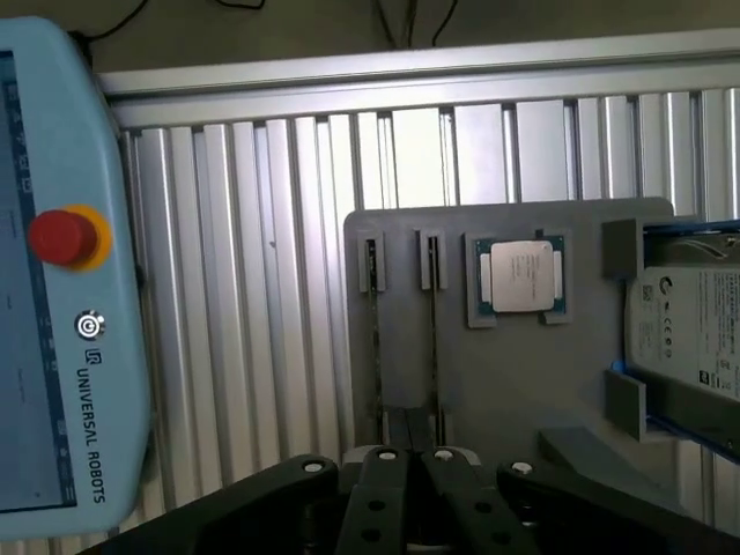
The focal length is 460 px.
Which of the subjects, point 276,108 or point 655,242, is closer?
point 655,242

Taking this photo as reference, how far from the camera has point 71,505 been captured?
0.863 feet

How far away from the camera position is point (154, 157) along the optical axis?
28.7cm

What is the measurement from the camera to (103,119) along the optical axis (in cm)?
24.8

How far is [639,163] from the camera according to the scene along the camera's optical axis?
28.8cm

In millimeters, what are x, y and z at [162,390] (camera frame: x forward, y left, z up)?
(293, 134, -70)

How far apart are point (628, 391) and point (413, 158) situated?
0.615 ft

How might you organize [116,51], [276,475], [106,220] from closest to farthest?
[276,475]
[106,220]
[116,51]

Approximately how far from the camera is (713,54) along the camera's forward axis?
0.28 m

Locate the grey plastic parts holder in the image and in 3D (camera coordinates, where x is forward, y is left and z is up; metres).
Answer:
(509,383), at (0.285, -0.088, -0.063)

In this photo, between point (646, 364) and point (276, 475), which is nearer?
point (276, 475)

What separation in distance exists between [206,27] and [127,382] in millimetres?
1132

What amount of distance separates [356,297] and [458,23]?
101.9cm

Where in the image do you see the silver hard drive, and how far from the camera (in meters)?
(694, 313), 0.218 meters

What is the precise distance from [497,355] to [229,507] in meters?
0.23

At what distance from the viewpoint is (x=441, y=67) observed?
282mm

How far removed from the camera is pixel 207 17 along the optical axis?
1.11m

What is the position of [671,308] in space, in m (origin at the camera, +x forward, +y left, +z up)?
(0.235, -0.157, -0.013)

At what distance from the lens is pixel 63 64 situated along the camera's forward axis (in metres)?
0.24
